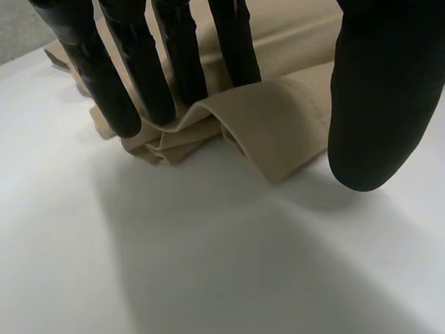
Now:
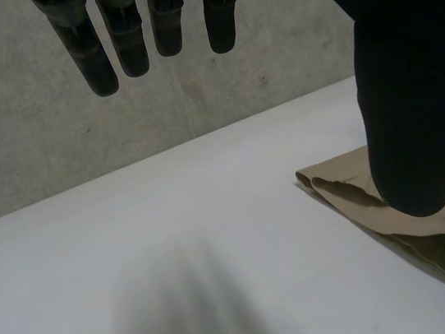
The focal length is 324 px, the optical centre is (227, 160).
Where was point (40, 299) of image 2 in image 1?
out of view
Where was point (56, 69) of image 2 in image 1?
out of view
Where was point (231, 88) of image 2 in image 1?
out of view
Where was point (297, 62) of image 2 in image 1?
out of view
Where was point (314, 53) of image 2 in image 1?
out of view
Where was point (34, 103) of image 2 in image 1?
out of view
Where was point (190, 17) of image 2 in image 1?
out of view
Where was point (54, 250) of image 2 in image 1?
out of view
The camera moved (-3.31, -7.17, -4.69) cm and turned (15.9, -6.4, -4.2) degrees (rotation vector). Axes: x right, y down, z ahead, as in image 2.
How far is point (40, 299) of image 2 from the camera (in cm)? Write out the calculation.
In image 1: out of view, so can't triangulate
Estimated depth ≈ 38.3 cm
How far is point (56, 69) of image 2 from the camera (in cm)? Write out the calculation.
In image 1: out of view, so can't triangulate
Estimated depth ≈ 62.1 cm
